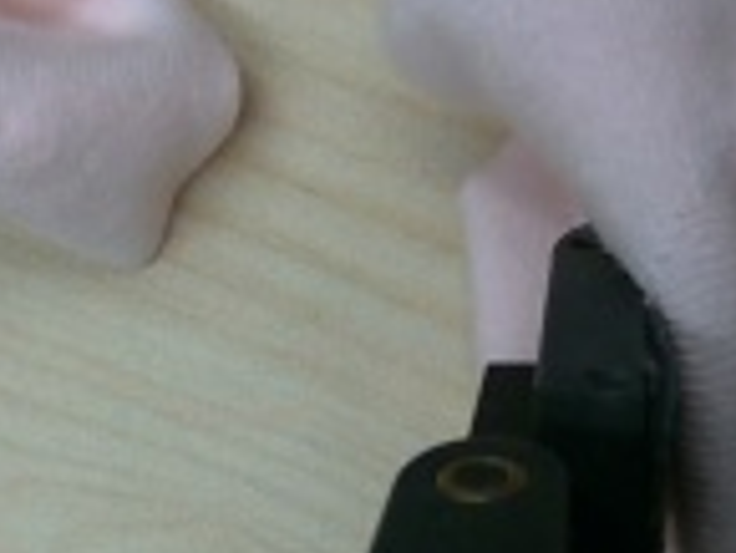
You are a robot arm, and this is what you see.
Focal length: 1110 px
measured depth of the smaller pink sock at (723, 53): 84mm.
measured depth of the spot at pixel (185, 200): 139mm.
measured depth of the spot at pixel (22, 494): 143mm.
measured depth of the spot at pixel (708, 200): 82mm.
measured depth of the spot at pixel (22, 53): 125mm.
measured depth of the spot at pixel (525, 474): 69mm.
